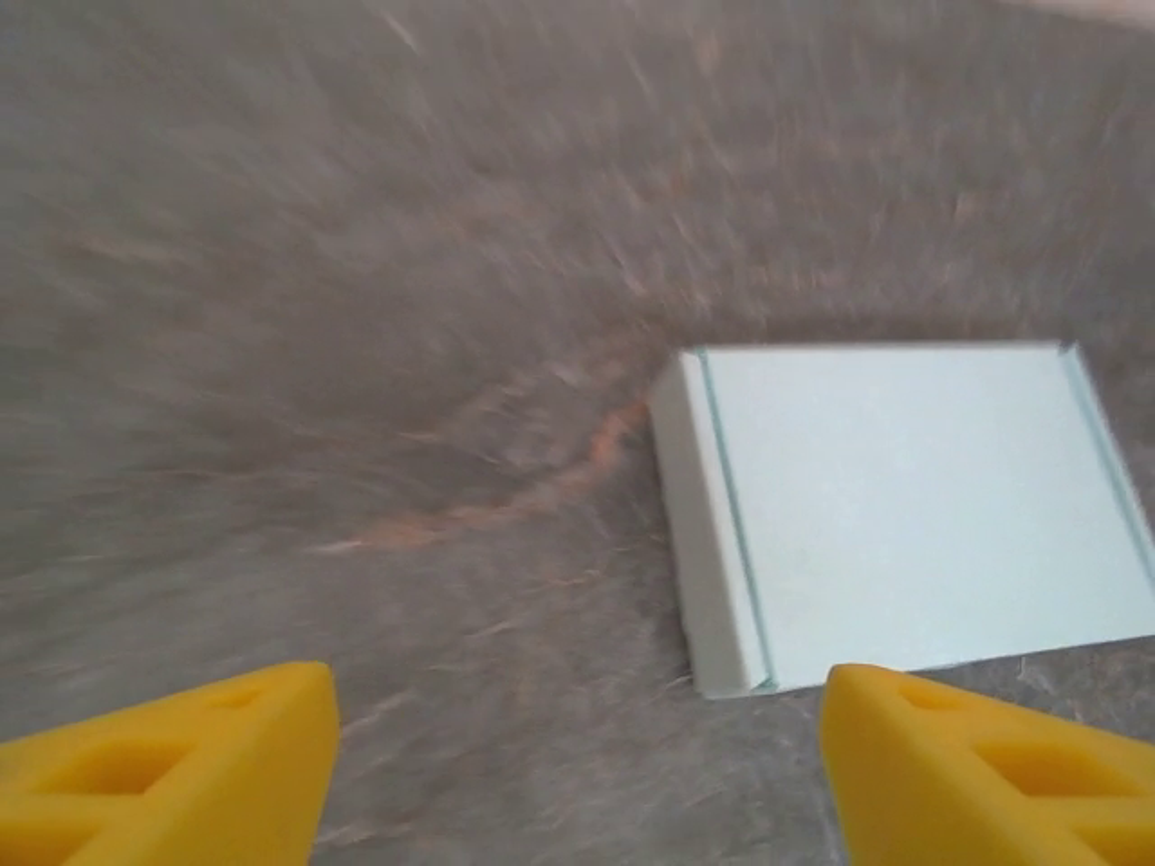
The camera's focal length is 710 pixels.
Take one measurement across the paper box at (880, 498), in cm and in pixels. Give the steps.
Real size ≈ 15.9 cm
Opposite edges: (669, 530), (1122, 462)
Apparent size = √((1122 - 669)² + (530 - 462)²) = 458 px
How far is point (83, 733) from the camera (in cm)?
7.1
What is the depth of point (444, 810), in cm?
20.0
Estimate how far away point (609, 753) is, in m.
0.215
